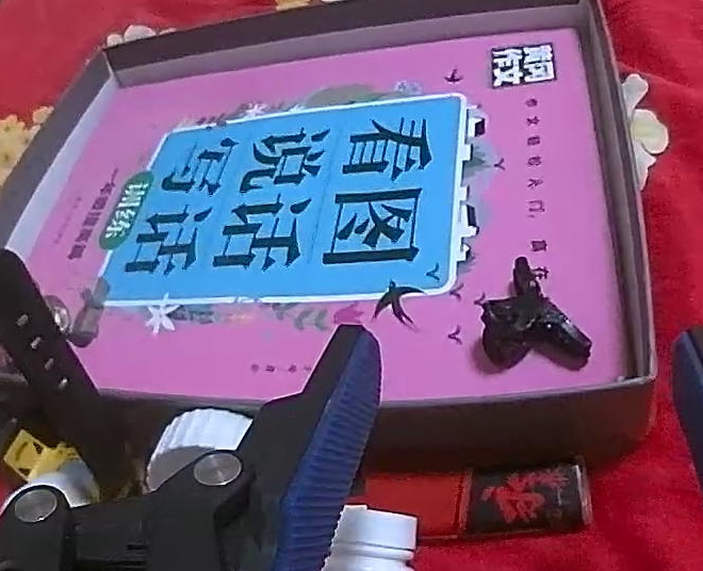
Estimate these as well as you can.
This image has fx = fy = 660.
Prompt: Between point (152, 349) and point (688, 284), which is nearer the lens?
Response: point (688, 284)

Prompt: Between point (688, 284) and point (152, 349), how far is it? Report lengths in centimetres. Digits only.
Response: 20.5

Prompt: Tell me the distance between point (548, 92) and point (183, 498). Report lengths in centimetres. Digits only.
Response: 25.8

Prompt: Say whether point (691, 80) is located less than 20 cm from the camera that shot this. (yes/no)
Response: no

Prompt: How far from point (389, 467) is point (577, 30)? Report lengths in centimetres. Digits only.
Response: 23.4

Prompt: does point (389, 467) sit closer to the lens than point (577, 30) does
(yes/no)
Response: yes

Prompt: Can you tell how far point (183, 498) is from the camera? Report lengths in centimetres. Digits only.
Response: 7.8

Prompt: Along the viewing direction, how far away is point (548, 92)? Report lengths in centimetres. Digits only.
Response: 28.1

